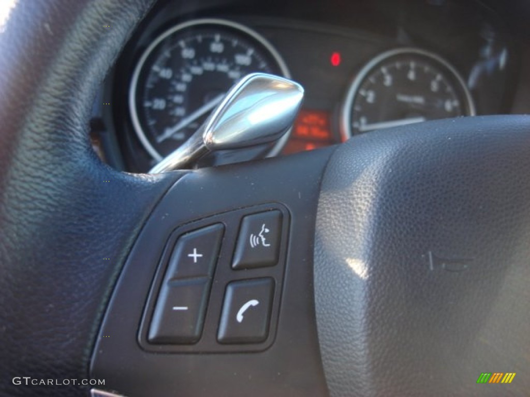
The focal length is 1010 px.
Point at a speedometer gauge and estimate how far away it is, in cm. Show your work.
Location: (194, 79)
Endpoints: (133, 125), (254, 31)
Size in the image = sqrt((254 - 133)^2 + (125 - 31)^2) = 153 px
Actual size: about 8.3 cm
Distance = focal length * actual size / size in the image = 1010 * 8.3 / 153 = 54.8 cm
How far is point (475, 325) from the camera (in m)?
0.272
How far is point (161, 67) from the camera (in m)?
0.539
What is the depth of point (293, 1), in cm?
55.3
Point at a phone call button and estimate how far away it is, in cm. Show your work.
Location: (246, 311)
Endpoints: (233, 343), (260, 278)
Size in the image = sqrt((260 - 233)^2 + (343 - 278)^2) = 70 px
Actual size: about 1.9 cm
Distance = focal length * actual size / size in the image = 1010 * 1.9 / 70 = 27.4 cm
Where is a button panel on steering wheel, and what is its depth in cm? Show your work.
Location: (219, 284)
Endpoints: (160, 350), (284, 207)
Size in the image = sqrt((284 - 160)^2 + (350 - 207)^2) = 189 px
Actual size: about 5.3 cm
Distance = focal length * actual size / size in the image = 1010 * 5.3 / 189 = 28.3 cm
